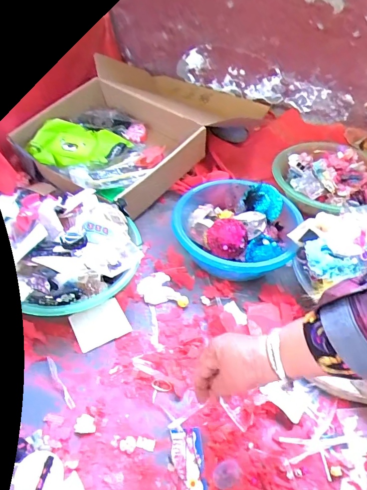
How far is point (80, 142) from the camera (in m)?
0.834
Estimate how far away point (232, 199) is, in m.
0.648
